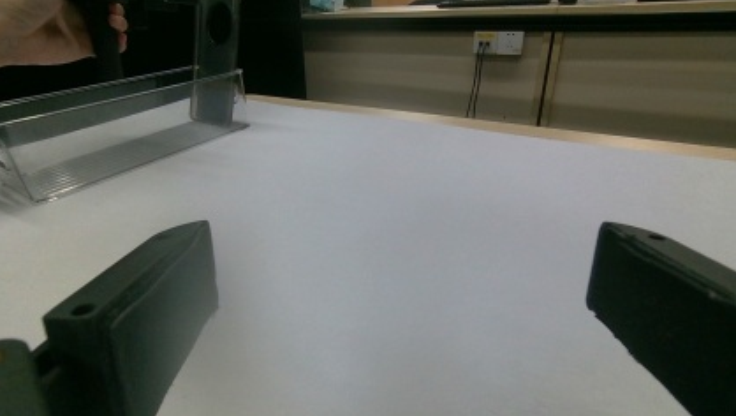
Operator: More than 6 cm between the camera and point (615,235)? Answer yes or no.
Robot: yes
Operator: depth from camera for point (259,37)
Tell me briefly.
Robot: 127.3 cm or so.
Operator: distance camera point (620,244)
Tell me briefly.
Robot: About 8.2 cm from the camera.
